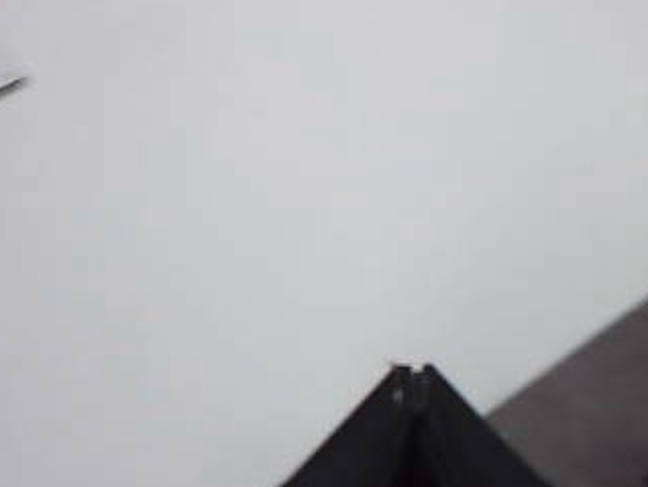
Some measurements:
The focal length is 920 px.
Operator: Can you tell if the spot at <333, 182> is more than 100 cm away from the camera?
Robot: no
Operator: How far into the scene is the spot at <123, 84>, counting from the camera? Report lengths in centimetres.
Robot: 79.4
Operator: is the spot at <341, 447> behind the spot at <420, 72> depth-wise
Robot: no
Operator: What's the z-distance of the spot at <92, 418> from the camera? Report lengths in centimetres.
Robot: 83.1
